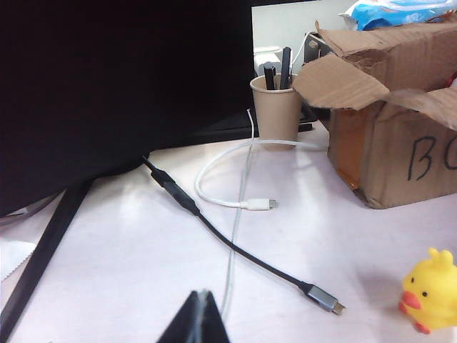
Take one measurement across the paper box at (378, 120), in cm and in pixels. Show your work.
Actual size ≈ 20.3 cm
Edges: (373, 31), (384, 207)
Size in pixels = √((384 - 373)² + (207 - 31)²) = 176 px
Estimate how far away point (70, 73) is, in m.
0.292
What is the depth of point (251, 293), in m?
0.267
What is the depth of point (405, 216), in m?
0.329
